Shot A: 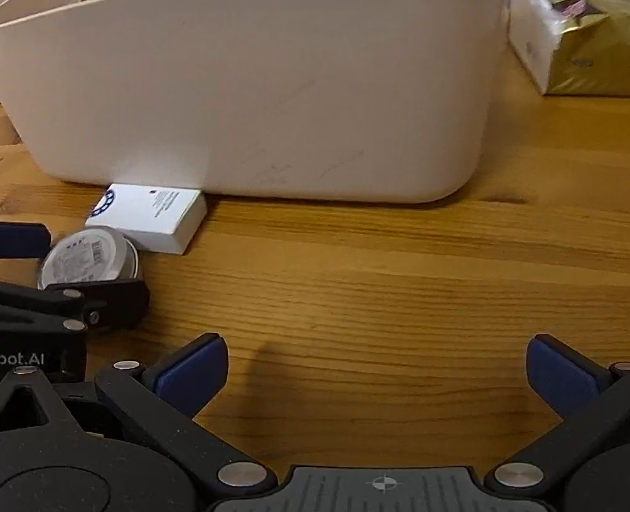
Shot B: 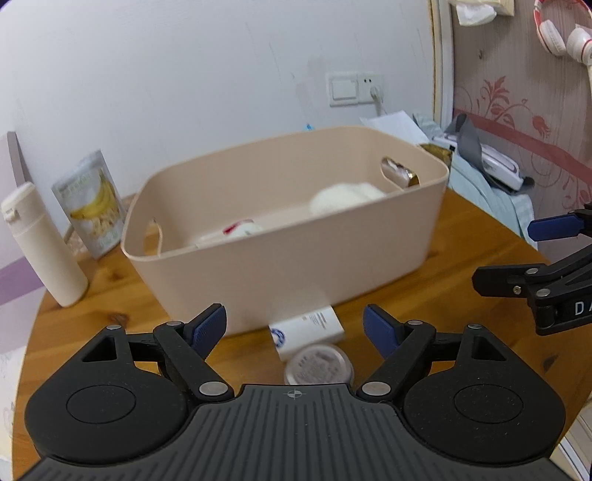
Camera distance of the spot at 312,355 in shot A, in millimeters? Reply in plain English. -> Maybe 176 millimeters.
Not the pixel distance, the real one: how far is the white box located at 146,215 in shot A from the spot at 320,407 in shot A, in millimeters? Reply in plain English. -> Around 126 millimeters.
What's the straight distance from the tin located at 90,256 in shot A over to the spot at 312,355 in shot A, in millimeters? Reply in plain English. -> Estimated: 111 millimeters.
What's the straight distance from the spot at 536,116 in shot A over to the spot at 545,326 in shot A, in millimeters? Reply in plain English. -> About 152 millimeters.
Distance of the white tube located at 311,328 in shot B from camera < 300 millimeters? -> Yes
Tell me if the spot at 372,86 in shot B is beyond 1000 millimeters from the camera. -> No
